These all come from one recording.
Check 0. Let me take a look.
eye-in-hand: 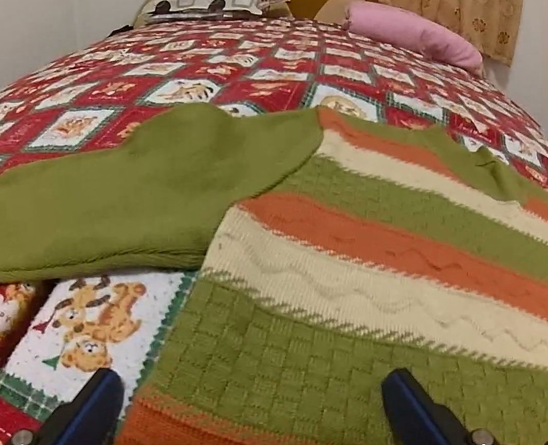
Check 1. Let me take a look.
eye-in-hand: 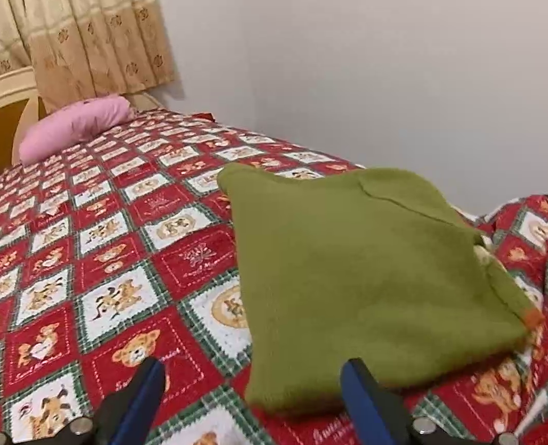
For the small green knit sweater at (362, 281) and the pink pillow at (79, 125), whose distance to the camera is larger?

The pink pillow

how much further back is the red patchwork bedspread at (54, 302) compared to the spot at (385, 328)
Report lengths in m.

0.111 meters

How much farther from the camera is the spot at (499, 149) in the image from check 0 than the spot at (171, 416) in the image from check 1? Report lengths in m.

0.184 meters

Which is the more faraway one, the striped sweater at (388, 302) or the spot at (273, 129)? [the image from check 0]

The spot at (273, 129)

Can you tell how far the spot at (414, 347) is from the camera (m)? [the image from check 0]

0.114 meters

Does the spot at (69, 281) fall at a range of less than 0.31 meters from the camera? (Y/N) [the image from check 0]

Y

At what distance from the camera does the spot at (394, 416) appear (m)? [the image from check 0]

0.086 meters

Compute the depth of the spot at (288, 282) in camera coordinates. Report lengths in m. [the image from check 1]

0.189 meters

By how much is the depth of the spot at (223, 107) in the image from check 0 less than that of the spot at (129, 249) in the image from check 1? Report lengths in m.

0.072 meters

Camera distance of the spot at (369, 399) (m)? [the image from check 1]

0.080 meters

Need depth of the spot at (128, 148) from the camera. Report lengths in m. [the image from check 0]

0.225 meters

